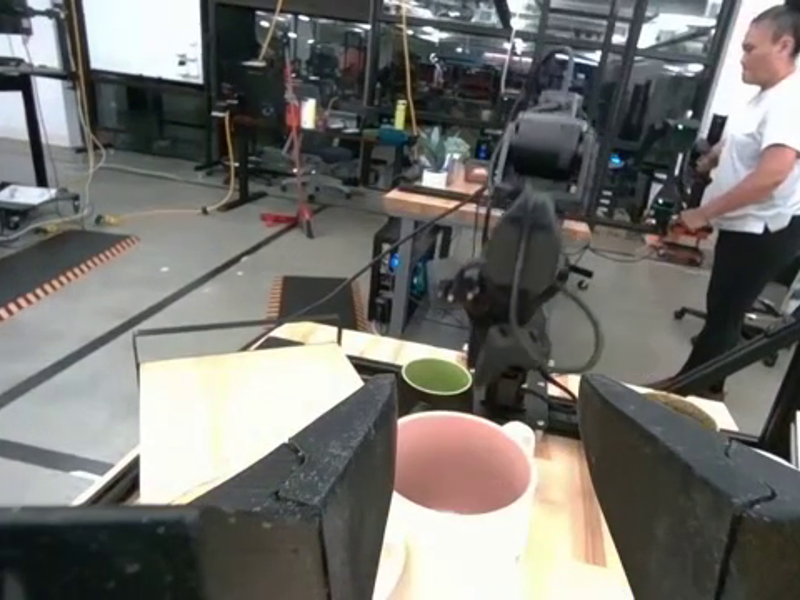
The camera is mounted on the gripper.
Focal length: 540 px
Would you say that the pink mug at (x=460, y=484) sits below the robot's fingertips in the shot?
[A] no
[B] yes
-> B
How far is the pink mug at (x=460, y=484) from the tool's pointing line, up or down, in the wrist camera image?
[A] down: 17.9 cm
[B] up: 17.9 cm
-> A
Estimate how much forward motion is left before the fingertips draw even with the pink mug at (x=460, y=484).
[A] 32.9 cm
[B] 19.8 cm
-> B
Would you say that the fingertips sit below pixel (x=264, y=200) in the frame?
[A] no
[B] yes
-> B
